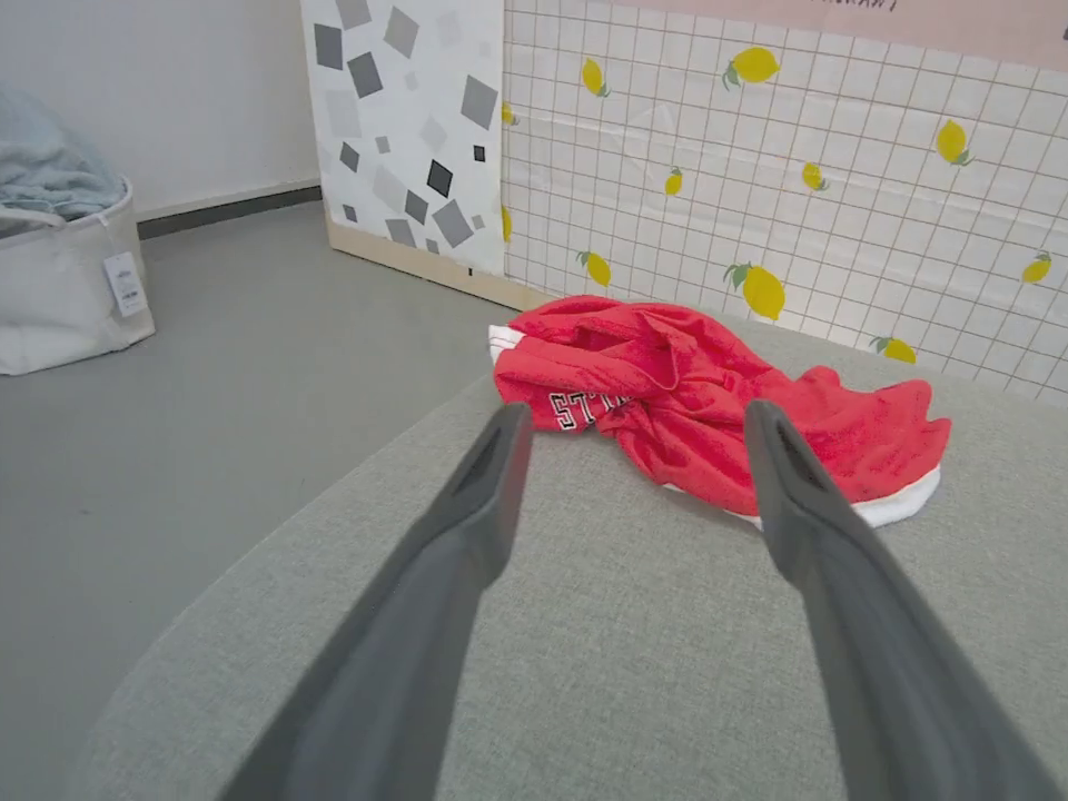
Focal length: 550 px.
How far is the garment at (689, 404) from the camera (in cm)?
33.4
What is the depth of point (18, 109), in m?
0.847
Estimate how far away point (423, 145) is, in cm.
119.3
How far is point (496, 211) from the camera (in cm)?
119.6
